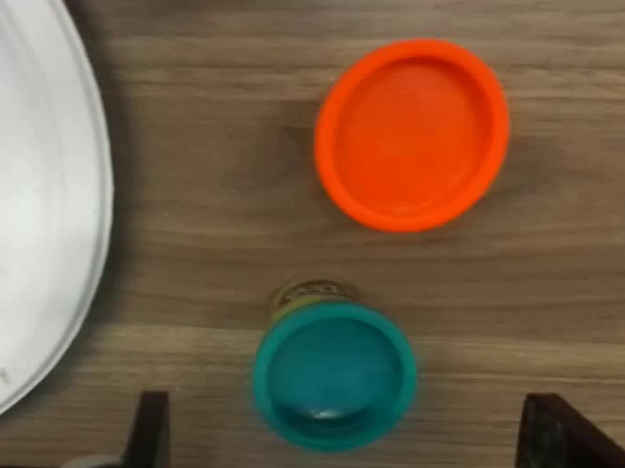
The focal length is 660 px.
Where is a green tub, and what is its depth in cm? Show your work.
Location: (335, 375)
Opposite edges: (307, 448), (362, 303)
Size in the image = sqrt((362 - 307)**2 + (448 - 303)**2) = 155 px
True size ~ 5.1 cm
Distance from the camera = focal length * true size / size in the image = 660 * 5.1 / 155 = 21.7 cm
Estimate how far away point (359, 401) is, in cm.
21.5
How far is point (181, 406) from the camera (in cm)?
27.1
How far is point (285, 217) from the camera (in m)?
0.24
